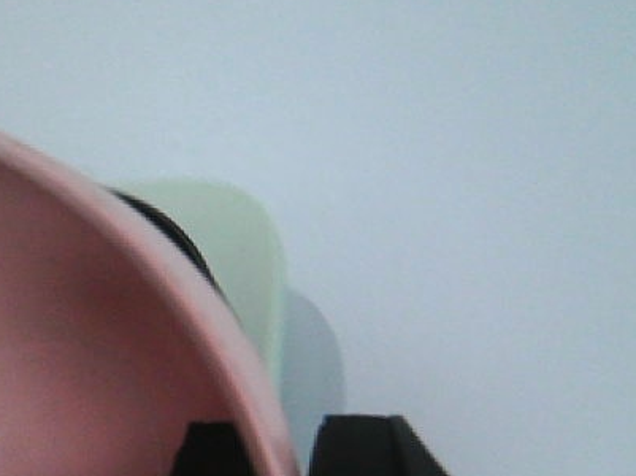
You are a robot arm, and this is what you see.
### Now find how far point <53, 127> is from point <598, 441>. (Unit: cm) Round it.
approx. 32 cm

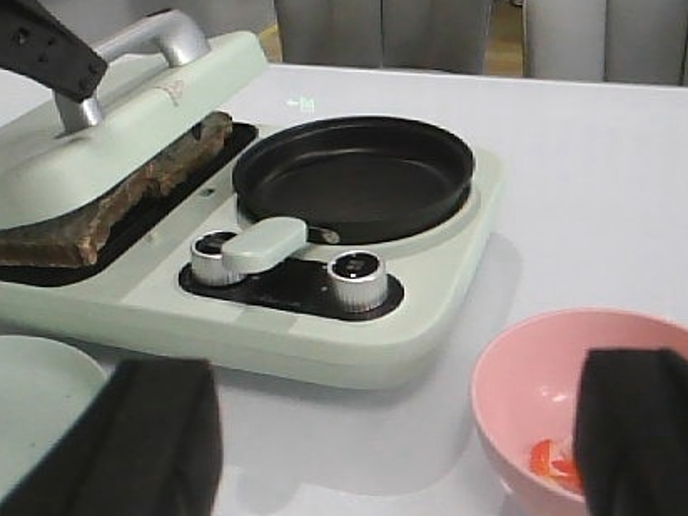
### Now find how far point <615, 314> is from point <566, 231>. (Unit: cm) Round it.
approx. 20 cm

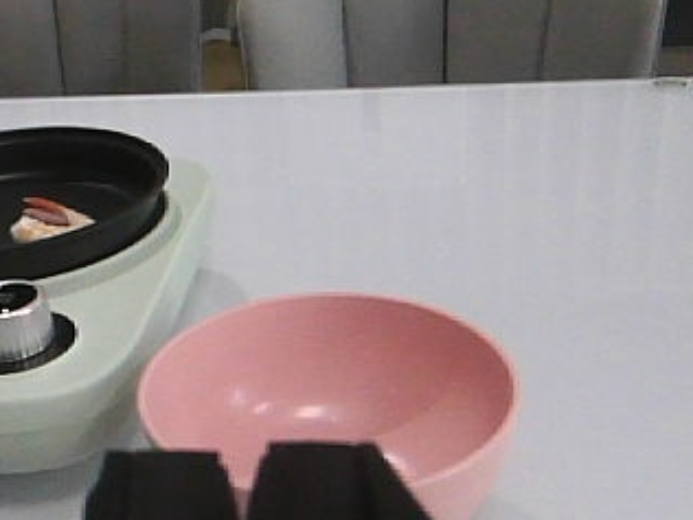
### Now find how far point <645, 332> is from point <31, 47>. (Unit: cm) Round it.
approx. 143 cm

